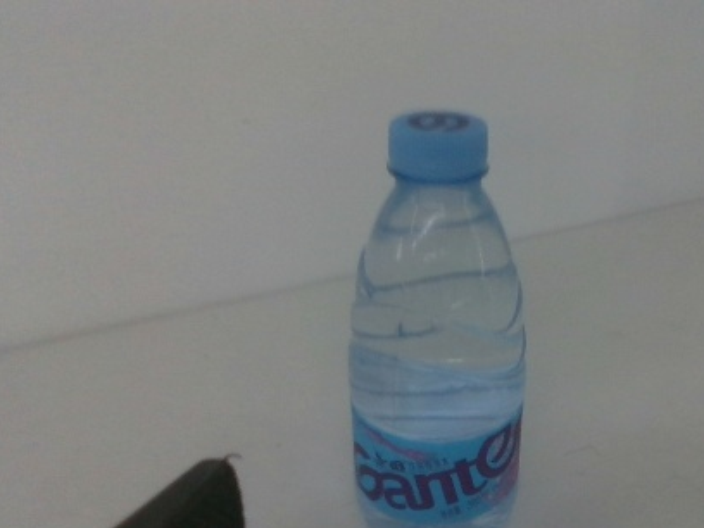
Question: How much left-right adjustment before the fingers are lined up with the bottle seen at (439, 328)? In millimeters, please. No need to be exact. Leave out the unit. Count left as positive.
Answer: +8

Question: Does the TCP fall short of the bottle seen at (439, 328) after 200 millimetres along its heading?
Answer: No

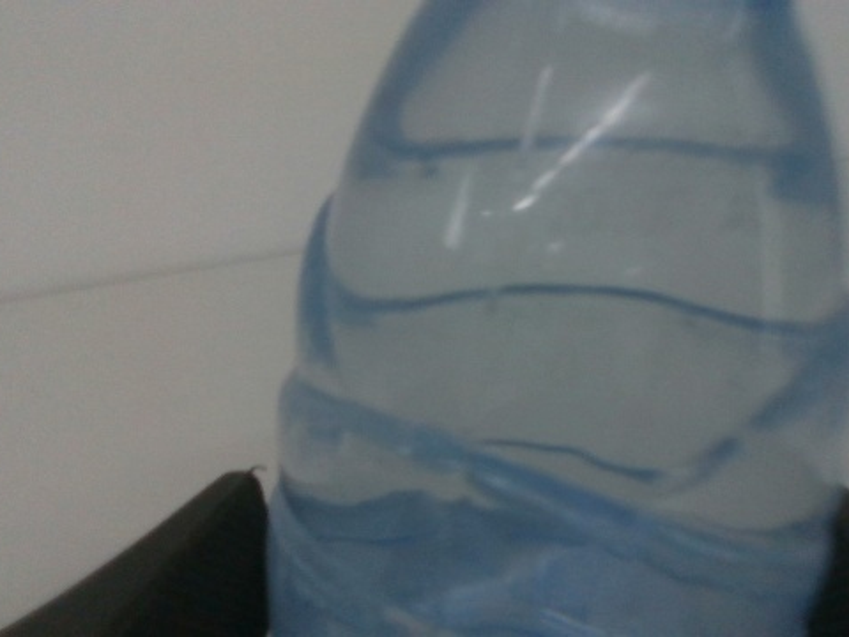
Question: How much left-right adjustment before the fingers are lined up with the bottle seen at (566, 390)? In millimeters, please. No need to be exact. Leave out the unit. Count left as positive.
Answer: -23

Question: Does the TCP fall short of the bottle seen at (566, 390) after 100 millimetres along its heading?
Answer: Yes

